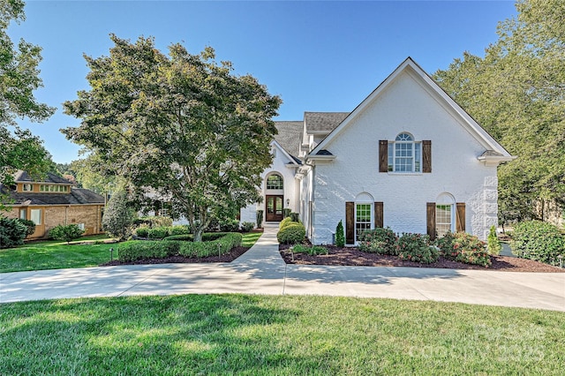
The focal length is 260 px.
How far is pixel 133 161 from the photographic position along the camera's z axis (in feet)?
27.9

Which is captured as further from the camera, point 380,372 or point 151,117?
point 151,117

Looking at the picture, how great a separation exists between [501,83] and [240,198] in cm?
1848

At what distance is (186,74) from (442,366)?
32.4ft

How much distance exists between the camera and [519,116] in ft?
54.5

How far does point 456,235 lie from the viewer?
436 inches

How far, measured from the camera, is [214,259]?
1035 centimetres

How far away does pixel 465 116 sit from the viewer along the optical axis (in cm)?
1279

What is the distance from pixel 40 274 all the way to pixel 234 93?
8.94 metres

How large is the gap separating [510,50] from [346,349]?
2357 centimetres

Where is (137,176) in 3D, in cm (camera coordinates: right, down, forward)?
(-501, -41, 898)

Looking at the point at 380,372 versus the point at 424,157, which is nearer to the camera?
the point at 380,372

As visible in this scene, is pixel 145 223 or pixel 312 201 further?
pixel 145 223

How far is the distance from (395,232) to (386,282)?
19.7ft

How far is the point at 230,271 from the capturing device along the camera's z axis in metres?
8.77

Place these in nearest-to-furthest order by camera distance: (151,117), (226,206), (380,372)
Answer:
(380,372), (151,117), (226,206)

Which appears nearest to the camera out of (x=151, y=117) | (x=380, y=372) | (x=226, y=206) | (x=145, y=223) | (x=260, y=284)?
(x=380, y=372)

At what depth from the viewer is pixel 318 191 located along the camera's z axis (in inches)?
527

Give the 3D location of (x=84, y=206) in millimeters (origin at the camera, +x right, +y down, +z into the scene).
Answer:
(-18434, 1765, 24203)

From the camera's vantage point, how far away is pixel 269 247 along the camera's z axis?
44.4ft

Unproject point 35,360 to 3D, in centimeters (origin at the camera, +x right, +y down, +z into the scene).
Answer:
(-342, 239, 361)

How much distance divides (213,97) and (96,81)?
4.06 metres

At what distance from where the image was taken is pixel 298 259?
10.4 meters
